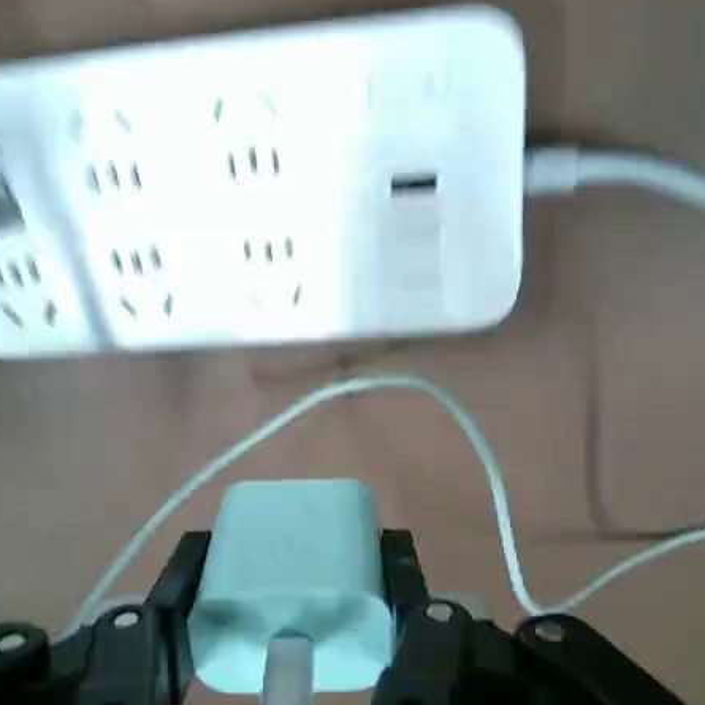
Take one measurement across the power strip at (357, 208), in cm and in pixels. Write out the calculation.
Physical size ≈ 8.9 cm
Edges: (336, 22), (373, 338)
Size in pixels = √((373 - 336)² + (338 - 22)²) = 318 px
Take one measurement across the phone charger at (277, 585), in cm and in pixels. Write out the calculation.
Physical size ≈ 3.7 cm
Edges: (201, 587), (383, 584)
Size in pixels = √((383 - 201)² + (587 - 584)²) = 182 px
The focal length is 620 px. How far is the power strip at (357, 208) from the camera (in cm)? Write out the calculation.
Distance = focal length · physical size / size in pixels = 620 · 8.9 / 318 = 17.4 cm
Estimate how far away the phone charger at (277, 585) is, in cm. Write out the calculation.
Distance = focal length · physical size / size in pixels = 620 · 3.7 / 182 = 12.6 cm
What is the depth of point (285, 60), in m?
0.156
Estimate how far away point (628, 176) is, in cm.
17.5
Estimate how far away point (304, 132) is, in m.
0.164
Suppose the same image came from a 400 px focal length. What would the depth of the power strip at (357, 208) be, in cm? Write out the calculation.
Distance = focal length · physical size / size in pixels = 400 · 8.9 / 318 = 11.2 cm
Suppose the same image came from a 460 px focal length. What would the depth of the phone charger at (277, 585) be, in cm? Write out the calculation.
Distance = focal length · physical size / size in pixels = 460 · 3.7 / 182 = 9.4 cm
